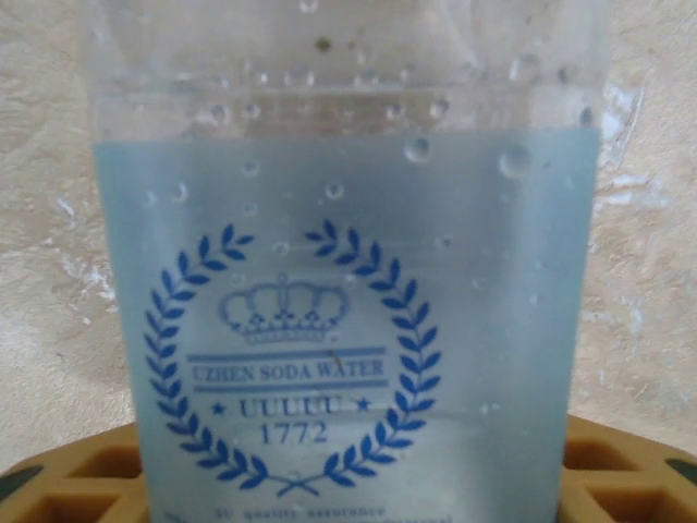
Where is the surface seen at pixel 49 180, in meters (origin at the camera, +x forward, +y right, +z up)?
(0.088, -0.062, 0.016)

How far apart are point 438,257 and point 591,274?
0.228 ft

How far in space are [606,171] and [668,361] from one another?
0.054 m

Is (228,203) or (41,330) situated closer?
(228,203)

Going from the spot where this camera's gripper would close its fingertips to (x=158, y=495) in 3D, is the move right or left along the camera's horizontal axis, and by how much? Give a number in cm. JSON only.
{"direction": "left", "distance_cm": 2.5}

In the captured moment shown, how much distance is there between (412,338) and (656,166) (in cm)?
8.4

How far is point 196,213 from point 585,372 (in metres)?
0.104

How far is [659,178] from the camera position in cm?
9.8

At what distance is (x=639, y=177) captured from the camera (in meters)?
0.097

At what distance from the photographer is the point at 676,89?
0.093 meters

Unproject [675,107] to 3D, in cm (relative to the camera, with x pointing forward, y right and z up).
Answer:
(9.4, 7.4, 3.4)

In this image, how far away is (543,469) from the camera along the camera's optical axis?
0.177 ft

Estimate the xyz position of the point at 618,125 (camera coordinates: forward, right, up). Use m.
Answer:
(0.094, 0.062, 0.030)

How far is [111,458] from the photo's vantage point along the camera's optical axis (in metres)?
0.071

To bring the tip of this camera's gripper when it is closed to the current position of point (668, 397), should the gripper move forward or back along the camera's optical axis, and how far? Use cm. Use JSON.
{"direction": "forward", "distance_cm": 1.9}

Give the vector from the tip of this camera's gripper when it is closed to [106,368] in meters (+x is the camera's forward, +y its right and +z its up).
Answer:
(0.005, -0.057, 0.008)

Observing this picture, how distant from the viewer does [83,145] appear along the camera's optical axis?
87 mm

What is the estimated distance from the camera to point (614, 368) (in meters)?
0.109

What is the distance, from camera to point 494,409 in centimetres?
5.3

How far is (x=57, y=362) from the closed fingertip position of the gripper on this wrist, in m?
0.068

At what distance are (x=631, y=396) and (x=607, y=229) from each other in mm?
47

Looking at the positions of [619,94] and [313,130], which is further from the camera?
[619,94]

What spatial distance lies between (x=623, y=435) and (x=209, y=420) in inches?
2.57

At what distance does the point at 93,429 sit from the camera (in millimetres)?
102

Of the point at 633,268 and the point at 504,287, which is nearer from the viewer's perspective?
the point at 504,287
